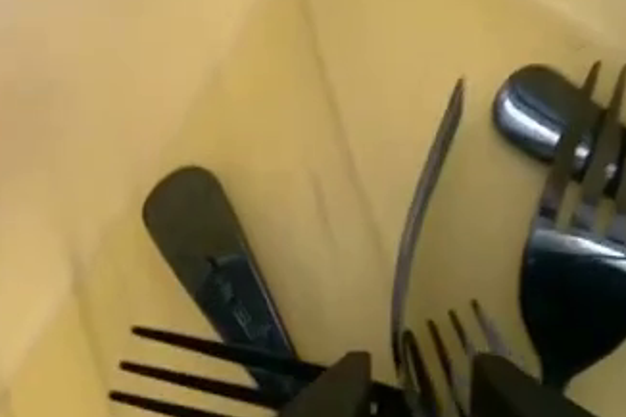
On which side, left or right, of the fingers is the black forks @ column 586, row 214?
right
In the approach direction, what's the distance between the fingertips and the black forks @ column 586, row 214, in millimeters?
19 mm
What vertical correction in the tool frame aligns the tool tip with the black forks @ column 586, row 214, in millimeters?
25 mm up
